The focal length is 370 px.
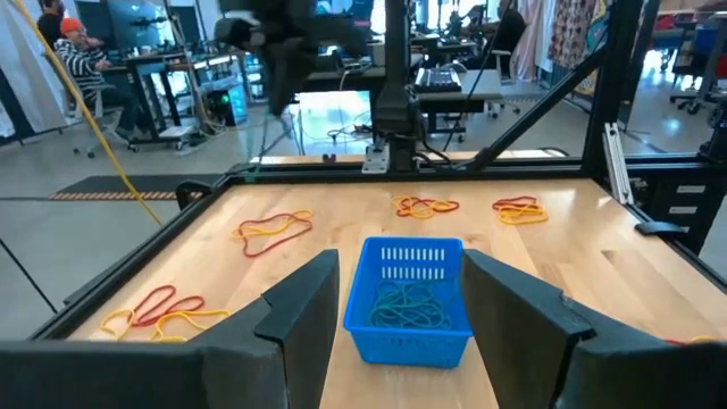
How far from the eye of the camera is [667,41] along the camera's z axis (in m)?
4.062

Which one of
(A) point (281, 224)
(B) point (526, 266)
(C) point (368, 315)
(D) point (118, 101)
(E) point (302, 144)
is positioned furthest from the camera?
(D) point (118, 101)

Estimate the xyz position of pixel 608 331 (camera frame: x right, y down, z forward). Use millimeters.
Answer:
(40, 20, 60)

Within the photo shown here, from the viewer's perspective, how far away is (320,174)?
76.2 cm

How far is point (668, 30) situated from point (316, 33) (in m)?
5.238

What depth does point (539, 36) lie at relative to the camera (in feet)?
16.916

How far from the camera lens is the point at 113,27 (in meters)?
3.703

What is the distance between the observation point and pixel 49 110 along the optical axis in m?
4.878

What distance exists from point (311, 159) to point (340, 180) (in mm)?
143

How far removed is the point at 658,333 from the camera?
14.02 inches

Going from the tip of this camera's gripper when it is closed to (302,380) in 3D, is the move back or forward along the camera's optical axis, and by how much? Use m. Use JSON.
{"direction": "back", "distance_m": 0.041}

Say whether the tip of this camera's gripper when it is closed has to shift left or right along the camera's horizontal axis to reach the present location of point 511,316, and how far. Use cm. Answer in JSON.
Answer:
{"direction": "right", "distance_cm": 2.0}

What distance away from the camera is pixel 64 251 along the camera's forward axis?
7.543ft

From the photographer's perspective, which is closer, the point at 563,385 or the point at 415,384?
the point at 563,385

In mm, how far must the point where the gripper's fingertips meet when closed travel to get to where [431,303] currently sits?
317

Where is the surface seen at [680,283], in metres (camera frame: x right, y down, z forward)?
(0.361, 0.086, 0.417)

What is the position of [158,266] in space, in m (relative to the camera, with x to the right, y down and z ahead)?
(-0.296, 0.083, 0.521)

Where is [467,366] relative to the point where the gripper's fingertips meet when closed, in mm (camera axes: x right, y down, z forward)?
(83, 127, 228)

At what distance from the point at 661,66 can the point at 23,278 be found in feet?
20.516

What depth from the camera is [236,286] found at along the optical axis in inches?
18.44

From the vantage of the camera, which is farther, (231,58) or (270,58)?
(231,58)

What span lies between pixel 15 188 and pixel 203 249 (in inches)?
160.92

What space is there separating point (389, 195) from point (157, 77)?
4.518 metres

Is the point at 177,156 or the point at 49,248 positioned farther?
the point at 177,156

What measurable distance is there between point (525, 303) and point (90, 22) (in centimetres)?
494.3

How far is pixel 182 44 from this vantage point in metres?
4.115

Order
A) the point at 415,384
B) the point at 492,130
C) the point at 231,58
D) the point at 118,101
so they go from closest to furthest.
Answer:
the point at 415,384 → the point at 492,130 → the point at 118,101 → the point at 231,58
